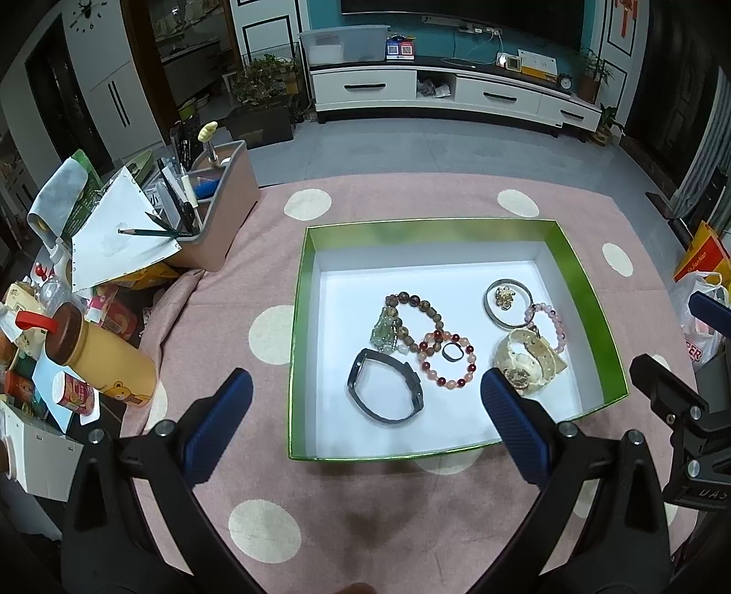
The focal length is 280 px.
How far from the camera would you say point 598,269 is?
308mm

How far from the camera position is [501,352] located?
0.24 meters

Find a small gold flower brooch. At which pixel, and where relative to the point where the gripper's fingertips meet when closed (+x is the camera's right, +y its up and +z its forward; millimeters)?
(505, 294), offset (155, 29, 152)

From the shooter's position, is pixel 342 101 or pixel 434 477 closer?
pixel 434 477

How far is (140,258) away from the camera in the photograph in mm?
254

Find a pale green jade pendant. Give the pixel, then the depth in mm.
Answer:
(384, 335), 266 mm

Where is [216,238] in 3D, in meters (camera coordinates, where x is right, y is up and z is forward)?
(-0.193, 0.066, 0.323)

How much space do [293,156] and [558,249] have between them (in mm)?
1412

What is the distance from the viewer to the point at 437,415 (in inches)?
9.07

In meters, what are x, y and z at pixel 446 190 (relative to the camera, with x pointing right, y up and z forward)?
(0.125, 0.153, 0.402)

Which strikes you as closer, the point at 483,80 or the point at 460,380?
the point at 460,380

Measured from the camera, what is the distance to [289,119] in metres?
1.37

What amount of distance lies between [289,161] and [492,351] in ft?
4.58

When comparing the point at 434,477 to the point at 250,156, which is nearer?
the point at 434,477

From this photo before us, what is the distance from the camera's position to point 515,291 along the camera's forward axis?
297mm

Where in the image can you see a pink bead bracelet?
(550, 325)

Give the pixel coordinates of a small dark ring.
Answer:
[452,352]

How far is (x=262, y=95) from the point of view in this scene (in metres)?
1.38

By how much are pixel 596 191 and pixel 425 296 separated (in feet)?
5.51

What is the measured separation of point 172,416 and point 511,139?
198.3cm

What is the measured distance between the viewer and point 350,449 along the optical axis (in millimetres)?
217

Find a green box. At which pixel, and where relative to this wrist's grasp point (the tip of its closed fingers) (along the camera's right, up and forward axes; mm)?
(299, 320), offset (-52, 10, 88)

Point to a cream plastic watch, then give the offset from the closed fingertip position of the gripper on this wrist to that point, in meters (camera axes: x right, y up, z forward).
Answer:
(530, 361), offset (0.143, -0.027, 0.077)
